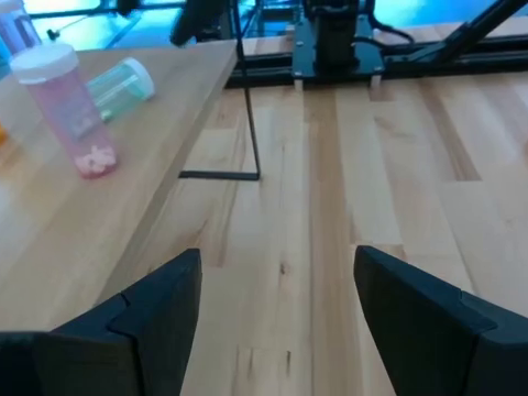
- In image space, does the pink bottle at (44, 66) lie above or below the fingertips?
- Above.
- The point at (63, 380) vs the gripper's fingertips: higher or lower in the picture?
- Lower.
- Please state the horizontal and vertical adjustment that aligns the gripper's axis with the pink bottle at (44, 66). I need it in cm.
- 9.4 centimeters left, then 5.8 centimeters up.
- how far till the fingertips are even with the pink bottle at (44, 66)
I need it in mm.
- 61 millimeters.
